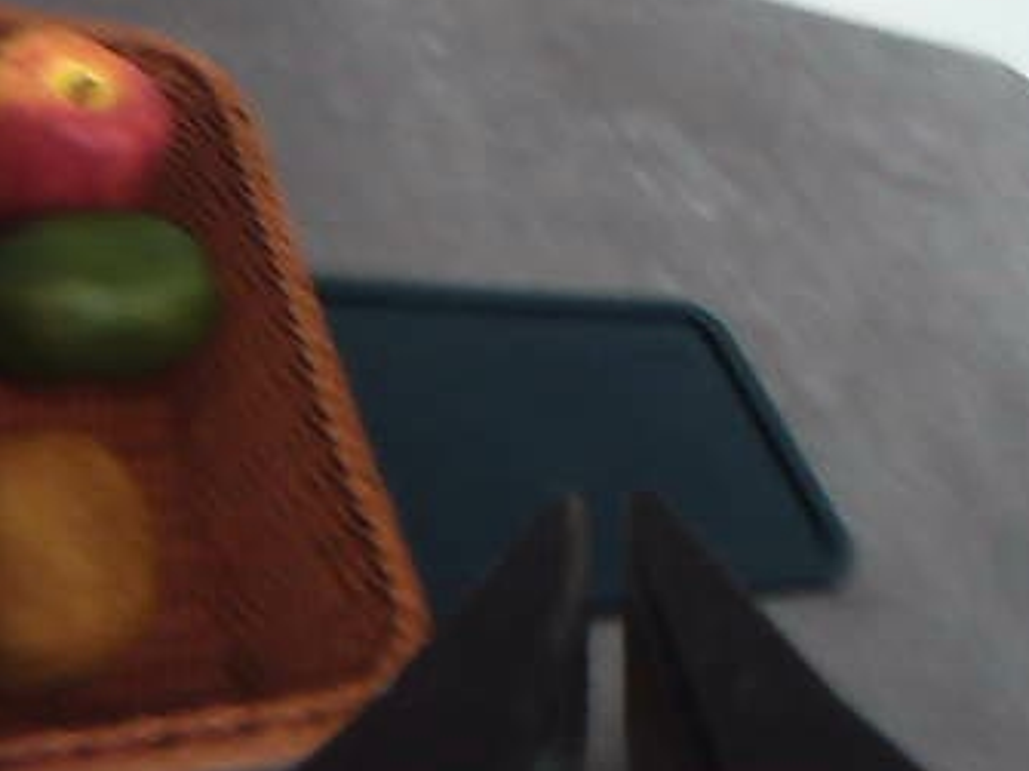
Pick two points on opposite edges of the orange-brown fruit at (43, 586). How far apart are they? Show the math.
Physical size ≈ 6.7 cm
Opposite edges: (43, 431), (43, 692)
Apparent size = 692 - 431 = 261 px
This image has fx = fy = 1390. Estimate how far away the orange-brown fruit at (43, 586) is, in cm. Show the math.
Distance from the camera = focal length · physical size / apparent size = 1390 · 6.7 / 261 = 35.7 cm
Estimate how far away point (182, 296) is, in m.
0.450
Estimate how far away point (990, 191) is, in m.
1.033
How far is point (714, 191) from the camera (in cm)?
81.5
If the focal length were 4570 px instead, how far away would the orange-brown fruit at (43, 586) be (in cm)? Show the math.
Distance from the camera = focal length · physical size / apparent size = 4570 · 6.7 / 261 = 117.3 cm
